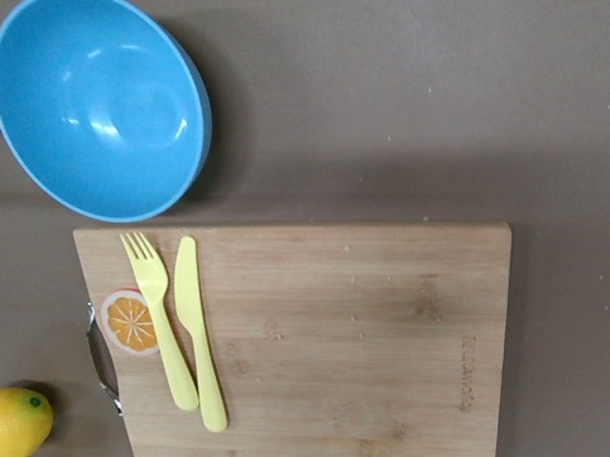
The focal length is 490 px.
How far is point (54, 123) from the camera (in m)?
0.32
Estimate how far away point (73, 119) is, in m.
0.33
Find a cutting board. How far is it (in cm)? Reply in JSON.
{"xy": [359, 335], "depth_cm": 37.8}
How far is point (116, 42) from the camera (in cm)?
30.8
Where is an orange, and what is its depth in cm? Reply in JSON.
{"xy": [125, 320], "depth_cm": 39.2}
